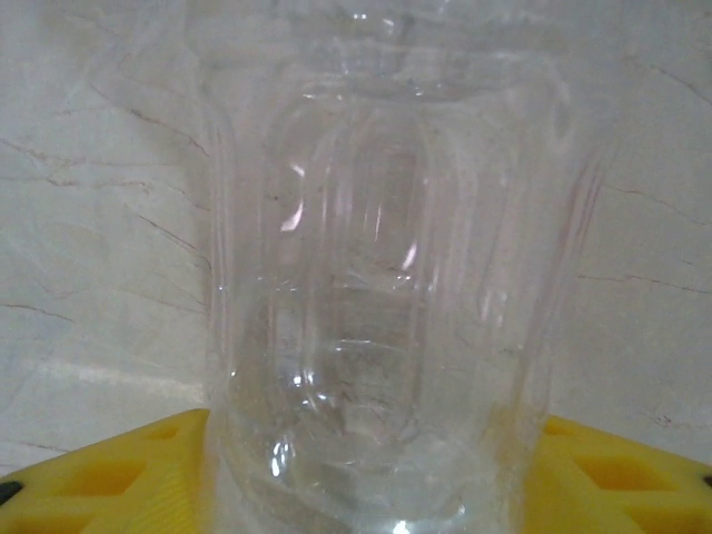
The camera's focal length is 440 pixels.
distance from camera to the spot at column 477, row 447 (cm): 13
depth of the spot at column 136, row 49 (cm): 11
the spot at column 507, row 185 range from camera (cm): 12
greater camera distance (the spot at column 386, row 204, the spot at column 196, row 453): spot at column 386, row 204
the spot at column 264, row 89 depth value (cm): 11
